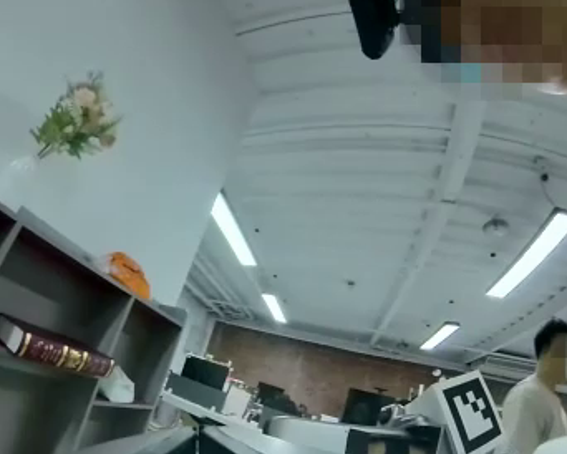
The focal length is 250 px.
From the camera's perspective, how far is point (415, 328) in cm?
436.7

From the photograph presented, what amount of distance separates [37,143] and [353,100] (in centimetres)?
188.8

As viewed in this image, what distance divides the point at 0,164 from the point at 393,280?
3859 mm

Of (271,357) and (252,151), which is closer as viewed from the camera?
(252,151)

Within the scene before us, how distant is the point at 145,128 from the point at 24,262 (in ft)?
1.87

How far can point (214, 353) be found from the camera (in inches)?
190.66

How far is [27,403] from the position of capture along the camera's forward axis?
270 mm

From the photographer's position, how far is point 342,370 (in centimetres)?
479.8

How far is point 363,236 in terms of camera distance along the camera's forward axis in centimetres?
291.4

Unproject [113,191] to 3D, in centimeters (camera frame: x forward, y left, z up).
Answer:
(61.7, 46.5, 12.8)

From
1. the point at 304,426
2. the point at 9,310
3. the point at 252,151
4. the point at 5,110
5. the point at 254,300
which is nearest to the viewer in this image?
the point at 304,426

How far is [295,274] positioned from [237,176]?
74.15 inches

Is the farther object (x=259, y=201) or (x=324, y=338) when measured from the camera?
(x=324, y=338)

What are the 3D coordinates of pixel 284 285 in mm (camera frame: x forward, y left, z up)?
(4221, -38, -976)

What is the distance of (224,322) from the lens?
5210mm

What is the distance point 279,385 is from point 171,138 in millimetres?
5158

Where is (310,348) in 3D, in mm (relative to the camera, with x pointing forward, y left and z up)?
(5109, -705, -2564)

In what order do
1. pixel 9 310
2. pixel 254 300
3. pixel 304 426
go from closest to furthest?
pixel 304 426
pixel 9 310
pixel 254 300

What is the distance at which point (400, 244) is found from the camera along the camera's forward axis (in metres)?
2.90

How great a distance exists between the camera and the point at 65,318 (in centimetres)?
42.1

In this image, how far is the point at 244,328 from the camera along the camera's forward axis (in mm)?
5329

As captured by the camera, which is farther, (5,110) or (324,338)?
(324,338)

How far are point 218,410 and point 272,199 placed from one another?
235.2 cm
